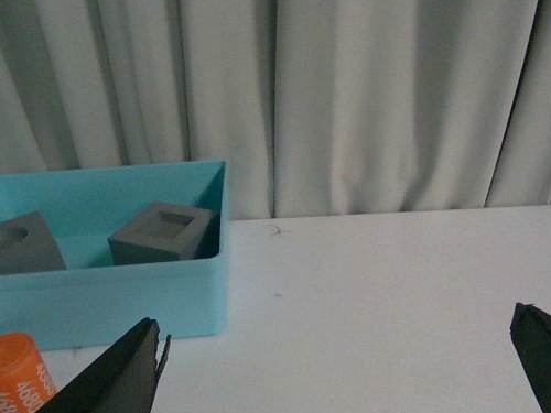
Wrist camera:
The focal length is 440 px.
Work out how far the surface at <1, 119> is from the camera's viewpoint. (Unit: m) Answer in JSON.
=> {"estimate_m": 0.569}
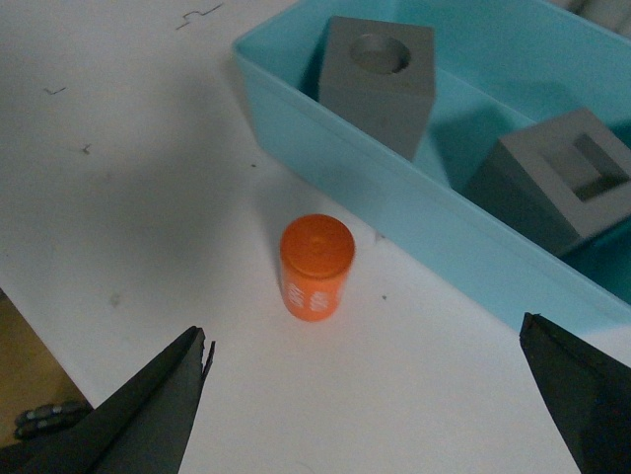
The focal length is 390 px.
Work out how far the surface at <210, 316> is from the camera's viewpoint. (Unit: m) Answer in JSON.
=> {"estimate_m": 0.294}
